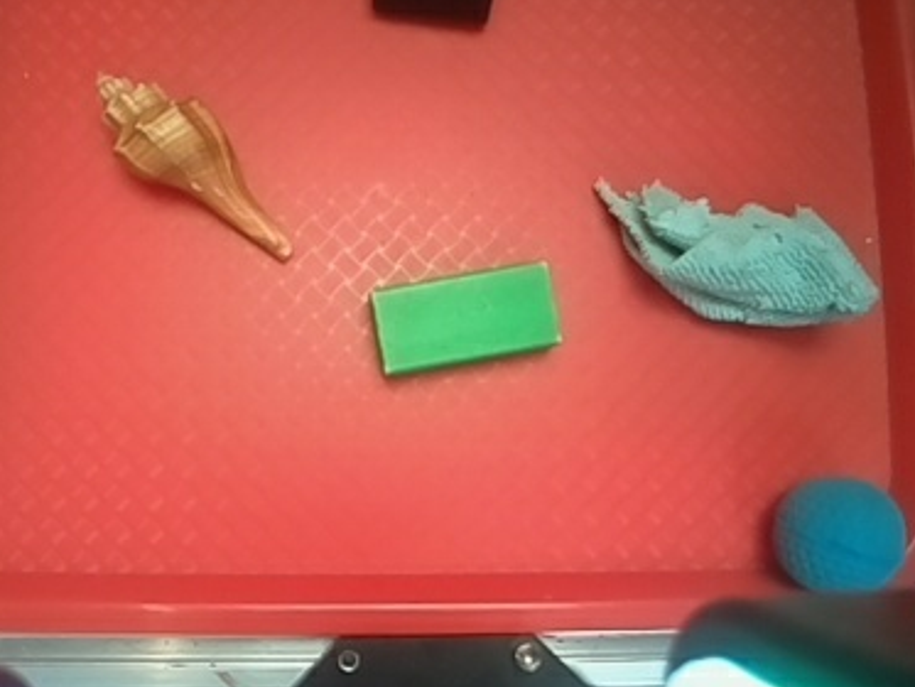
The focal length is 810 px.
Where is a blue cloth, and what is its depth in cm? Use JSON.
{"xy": [744, 256], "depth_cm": 26.7}
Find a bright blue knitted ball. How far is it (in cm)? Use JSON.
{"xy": [840, 531], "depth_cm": 25.4}
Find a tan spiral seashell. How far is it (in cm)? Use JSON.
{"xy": [187, 160], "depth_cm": 27.4}
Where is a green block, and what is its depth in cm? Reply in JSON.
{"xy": [469, 317], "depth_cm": 27.8}
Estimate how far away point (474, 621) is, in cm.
27.2
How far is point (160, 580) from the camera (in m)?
0.282
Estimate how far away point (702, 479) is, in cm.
29.0
